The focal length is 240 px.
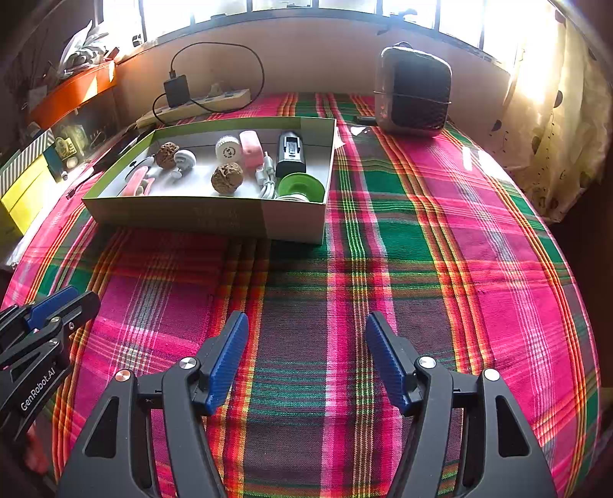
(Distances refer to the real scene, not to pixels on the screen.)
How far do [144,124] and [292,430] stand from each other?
1.855 feet

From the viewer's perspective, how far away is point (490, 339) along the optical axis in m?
0.110

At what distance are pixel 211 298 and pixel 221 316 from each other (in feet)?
0.046

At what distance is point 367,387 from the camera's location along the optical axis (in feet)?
0.334

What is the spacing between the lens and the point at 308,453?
8.2 cm

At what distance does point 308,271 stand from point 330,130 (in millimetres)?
166

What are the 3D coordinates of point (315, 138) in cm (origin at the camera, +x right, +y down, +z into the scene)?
(1.1, -12.9, 23.6)

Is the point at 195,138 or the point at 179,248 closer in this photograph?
the point at 179,248

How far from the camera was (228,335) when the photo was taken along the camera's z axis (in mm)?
89

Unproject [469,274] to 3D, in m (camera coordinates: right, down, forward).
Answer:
(0.120, 0.012, 0.142)

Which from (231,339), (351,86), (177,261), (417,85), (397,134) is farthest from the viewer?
(351,86)

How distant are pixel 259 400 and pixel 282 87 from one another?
0.566 m

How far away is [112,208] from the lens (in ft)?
0.513

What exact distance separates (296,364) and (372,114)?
1.334 feet

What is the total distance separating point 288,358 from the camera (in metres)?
0.113

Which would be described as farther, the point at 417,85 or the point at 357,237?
the point at 417,85

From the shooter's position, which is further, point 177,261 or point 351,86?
point 351,86

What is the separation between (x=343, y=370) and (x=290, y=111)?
38.7cm

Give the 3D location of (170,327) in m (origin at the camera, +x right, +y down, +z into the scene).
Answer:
(-0.081, 0.042, 0.120)

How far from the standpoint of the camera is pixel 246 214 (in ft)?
0.469

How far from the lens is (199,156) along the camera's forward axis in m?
0.241

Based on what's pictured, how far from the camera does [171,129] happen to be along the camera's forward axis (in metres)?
0.238

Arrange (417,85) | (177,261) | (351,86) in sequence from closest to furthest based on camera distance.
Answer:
1. (177,261)
2. (417,85)
3. (351,86)
